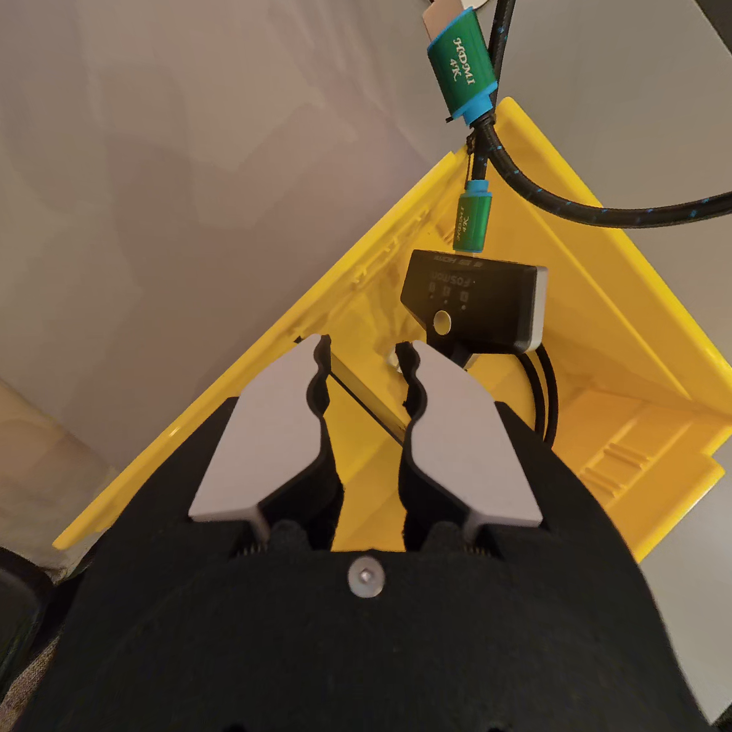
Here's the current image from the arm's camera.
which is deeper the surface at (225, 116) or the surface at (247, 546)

the surface at (225, 116)

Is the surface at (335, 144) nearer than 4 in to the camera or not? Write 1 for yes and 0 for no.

0

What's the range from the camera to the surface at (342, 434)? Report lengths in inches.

roughly 9.6 in

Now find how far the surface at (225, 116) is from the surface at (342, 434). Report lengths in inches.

roughly 9.7 in

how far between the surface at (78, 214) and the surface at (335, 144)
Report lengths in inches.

roughly 7.4 in

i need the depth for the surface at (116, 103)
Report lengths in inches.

roughly 8.3 in

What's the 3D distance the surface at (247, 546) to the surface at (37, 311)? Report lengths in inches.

roughly 10.7 in

